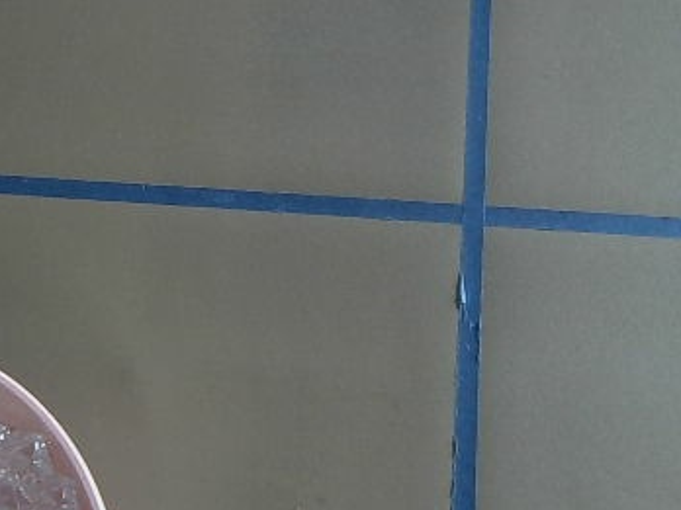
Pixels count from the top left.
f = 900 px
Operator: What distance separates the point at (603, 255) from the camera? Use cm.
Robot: 44.1 cm.
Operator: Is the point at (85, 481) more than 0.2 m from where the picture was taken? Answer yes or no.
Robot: Yes.
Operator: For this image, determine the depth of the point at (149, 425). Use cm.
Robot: 41.5 cm.
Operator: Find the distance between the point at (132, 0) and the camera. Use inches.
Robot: 18.5 in.
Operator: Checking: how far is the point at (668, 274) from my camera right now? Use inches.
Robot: 17.3 in.
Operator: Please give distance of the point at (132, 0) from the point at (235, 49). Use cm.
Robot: 6.3 cm.
